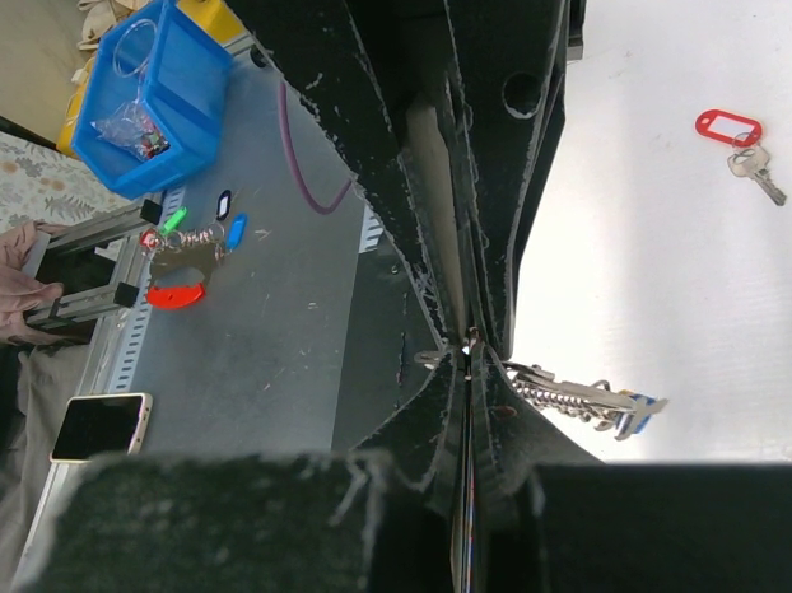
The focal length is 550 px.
Operator: Which side border of the image, right or left, has less space between it and the phone?
Robot: Left.
Operator: Pulling a string tight with the phone as the anchor and the key at x=749, y=160 as the far end, which way does it stretch in the image, left or right?
Robot: Right.
Operator: In a horizontally flipped, selfie-style version of this photo, is the key at x=749, y=160 on the left or right?
Robot: Left.
Operator: If the rule is 'grab the phone unless it is farther from the camera than the key at x=749, y=160', should the phone be grabbed?
Robot: No.
Operator: If you crop this photo a little at a time from the bottom edge, which of the key at x=749, y=160 or the phone gets cut off first?
Robot: The phone.
Operator: Which of the key at x=749, y=160 or the phone could a straight wire from the camera reach only using the longer length?
Robot: The phone.
